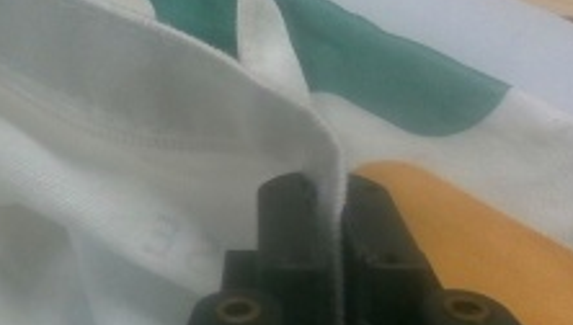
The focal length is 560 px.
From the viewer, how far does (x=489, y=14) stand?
0.287 meters

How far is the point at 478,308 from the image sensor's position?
0.071m

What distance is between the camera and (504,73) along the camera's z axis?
0.851 feet

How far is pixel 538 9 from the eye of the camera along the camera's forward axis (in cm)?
28.9

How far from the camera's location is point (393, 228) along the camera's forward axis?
8.6 cm

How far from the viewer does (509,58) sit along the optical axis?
26.6 cm

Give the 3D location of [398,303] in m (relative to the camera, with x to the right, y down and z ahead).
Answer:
(0.015, 0.019, 0.075)

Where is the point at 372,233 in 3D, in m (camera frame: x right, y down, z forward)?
(0.013, 0.011, 0.084)

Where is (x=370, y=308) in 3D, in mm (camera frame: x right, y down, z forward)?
(11, 20, 75)

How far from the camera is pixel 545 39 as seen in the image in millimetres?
274

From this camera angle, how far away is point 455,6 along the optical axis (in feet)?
0.953

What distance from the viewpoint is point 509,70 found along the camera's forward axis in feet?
0.854
